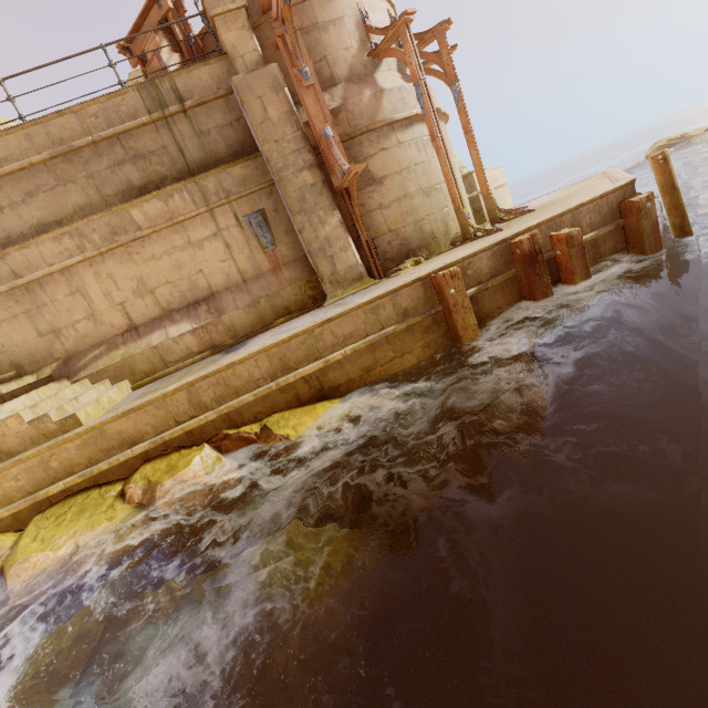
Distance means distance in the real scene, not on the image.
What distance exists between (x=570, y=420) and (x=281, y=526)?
457 cm

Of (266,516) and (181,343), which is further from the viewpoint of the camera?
(181,343)

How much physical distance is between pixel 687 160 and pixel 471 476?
29.4 m

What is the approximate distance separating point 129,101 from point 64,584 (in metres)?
9.30

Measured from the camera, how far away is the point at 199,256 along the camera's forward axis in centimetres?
839

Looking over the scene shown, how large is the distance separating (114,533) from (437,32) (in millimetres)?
12593

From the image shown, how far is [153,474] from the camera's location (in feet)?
19.7

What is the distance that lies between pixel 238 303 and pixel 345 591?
6.72 m

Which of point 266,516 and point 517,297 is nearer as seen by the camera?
point 266,516

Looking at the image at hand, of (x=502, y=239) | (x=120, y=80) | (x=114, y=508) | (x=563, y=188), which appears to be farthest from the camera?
(x=563, y=188)

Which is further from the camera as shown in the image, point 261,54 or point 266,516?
point 261,54

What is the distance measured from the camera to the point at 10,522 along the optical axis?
600 cm

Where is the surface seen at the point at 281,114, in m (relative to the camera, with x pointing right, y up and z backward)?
(-1.63, 5.40, -7.98)

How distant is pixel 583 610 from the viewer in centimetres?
292

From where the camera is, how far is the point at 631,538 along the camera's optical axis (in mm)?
3285

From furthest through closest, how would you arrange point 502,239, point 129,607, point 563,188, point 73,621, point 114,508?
point 563,188 > point 502,239 > point 114,508 > point 73,621 > point 129,607

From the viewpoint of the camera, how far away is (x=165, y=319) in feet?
27.6

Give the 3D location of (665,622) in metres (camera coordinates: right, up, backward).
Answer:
(2.33, -2.00, -2.64)

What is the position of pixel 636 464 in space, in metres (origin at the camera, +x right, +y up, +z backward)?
(3.18, -1.24, -3.98)

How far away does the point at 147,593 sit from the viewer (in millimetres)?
4773

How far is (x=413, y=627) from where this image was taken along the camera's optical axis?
3.06 m

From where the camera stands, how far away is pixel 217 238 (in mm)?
8398

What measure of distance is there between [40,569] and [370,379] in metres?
5.90
